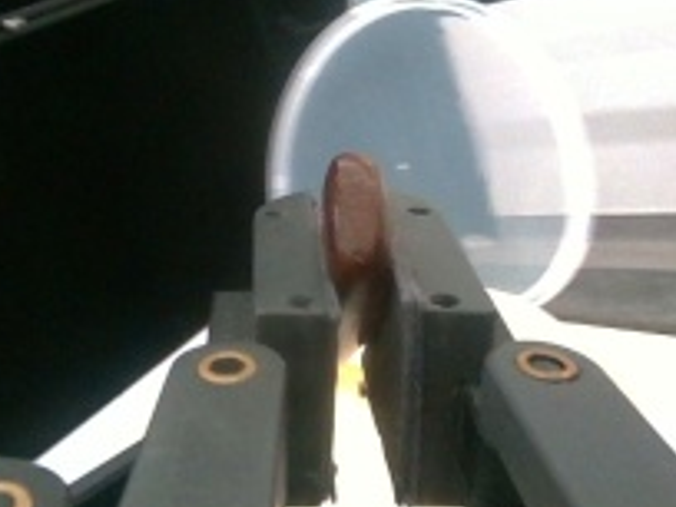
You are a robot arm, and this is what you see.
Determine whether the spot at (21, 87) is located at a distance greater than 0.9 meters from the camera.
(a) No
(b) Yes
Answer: b
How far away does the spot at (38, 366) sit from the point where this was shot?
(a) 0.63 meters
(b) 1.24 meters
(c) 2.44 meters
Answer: b
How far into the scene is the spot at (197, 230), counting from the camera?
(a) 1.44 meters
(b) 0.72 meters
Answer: a
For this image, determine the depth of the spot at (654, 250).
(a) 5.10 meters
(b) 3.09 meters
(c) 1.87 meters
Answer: c
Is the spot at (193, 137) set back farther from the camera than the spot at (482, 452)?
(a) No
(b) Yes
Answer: b
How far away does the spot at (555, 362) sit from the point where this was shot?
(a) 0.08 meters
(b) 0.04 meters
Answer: a
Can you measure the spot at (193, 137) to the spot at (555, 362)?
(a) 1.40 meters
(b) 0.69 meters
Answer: a
